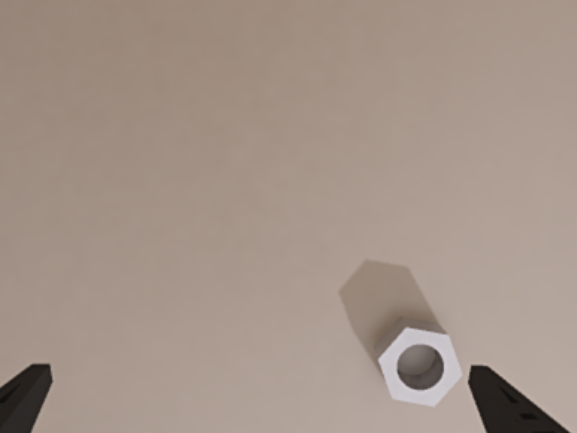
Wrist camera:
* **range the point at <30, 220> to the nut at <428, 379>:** 23.5 centimeters.
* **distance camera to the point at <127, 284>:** 30.9 centimeters.
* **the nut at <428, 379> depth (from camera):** 29.7 centimeters.
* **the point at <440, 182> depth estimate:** 29.7 centimeters.
